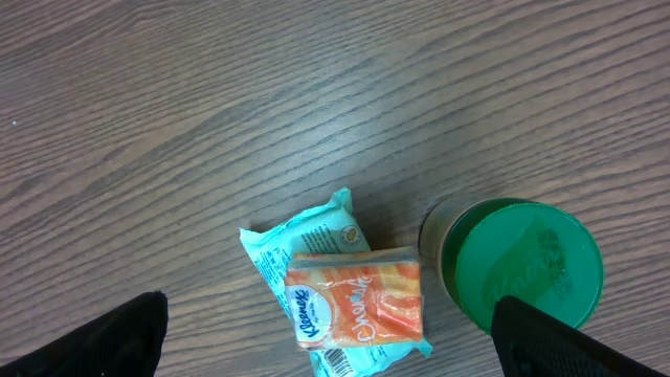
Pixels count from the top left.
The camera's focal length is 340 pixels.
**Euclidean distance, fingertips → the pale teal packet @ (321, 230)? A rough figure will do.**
approximately 11 centimeters

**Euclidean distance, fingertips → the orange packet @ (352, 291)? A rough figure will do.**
approximately 8 centimeters

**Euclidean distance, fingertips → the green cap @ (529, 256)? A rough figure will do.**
approximately 10 centimeters

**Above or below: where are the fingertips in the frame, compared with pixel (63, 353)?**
above

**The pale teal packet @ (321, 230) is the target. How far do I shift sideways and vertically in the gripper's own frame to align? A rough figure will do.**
1 centimeter to the left, then 4 centimeters down

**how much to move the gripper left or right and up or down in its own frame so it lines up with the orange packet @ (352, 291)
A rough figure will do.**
1 centimeter right, 5 centimeters down

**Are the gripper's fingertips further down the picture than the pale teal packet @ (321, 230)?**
yes

